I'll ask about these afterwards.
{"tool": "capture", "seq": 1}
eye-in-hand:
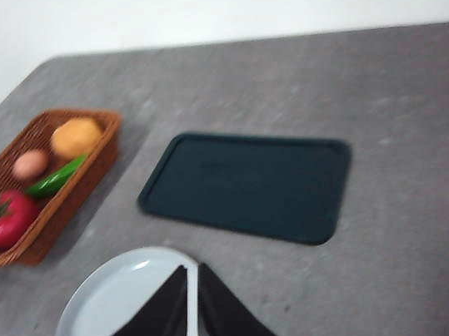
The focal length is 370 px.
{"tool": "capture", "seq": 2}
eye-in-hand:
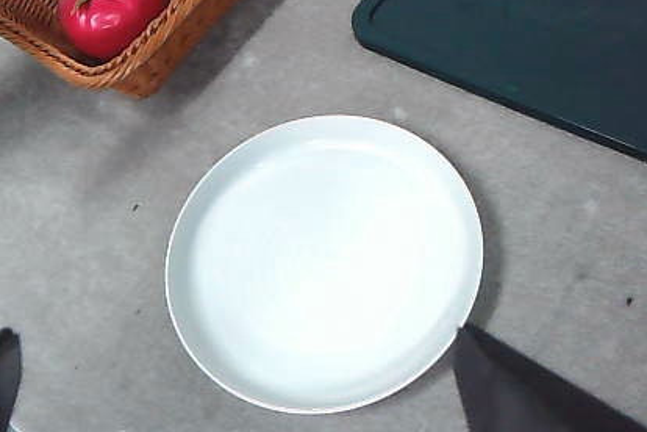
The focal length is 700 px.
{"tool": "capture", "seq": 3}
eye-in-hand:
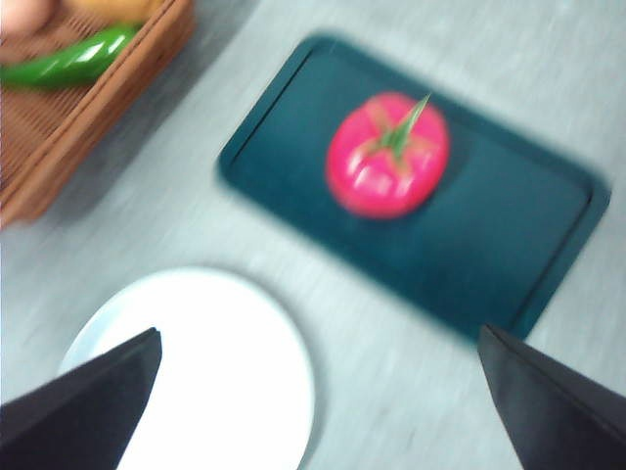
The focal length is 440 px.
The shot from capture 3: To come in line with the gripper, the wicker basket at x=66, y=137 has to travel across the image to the right.
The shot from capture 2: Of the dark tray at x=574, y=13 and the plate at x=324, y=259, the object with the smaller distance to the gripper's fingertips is the plate.
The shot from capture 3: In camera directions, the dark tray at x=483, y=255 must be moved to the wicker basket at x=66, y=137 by 294 mm left, 82 mm up and 14 mm back.
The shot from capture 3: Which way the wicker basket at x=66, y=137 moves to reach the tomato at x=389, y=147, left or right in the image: right.
